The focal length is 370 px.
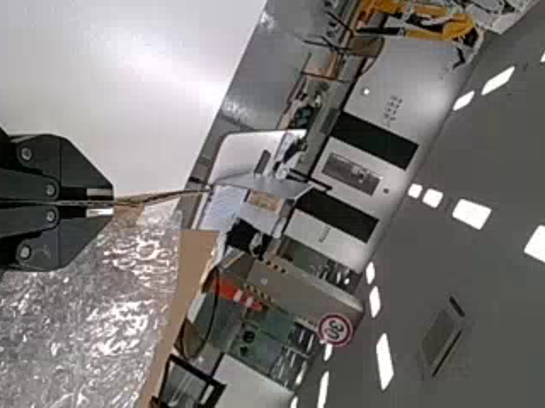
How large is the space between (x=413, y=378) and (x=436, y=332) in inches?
24.01

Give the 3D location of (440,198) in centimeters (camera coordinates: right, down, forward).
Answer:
(304.7, -11.1, 678.3)

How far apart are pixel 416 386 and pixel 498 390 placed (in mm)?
1399

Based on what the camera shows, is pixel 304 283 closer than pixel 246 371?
Yes

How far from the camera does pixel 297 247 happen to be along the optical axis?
10954 millimetres

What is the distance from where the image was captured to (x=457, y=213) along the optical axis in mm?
5460

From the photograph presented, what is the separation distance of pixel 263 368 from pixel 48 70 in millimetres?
11729

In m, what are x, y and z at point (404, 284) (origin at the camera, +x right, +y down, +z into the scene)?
(2.233, 1.372, 6.311)

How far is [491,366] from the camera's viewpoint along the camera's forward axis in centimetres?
297.9

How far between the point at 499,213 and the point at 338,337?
8.062 feet

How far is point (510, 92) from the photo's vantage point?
586.4cm

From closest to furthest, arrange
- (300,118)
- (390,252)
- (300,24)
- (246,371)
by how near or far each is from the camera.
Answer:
(300,24) → (300,118) → (390,252) → (246,371)

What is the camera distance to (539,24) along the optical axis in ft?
20.031

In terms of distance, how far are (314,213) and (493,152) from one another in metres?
5.863

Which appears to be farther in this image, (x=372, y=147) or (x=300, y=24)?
(x=372, y=147)

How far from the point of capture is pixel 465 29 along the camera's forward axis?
207.42 inches

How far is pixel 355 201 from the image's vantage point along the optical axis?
1049.9cm

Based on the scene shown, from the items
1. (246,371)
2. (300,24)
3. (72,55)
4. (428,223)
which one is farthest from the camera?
(246,371)

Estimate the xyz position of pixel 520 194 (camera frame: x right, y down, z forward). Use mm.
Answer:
(2625, -101, 3960)

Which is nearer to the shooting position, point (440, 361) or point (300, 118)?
point (440, 361)

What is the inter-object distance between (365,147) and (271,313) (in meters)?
5.541

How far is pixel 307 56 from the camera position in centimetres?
433.7

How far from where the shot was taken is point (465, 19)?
16.977ft
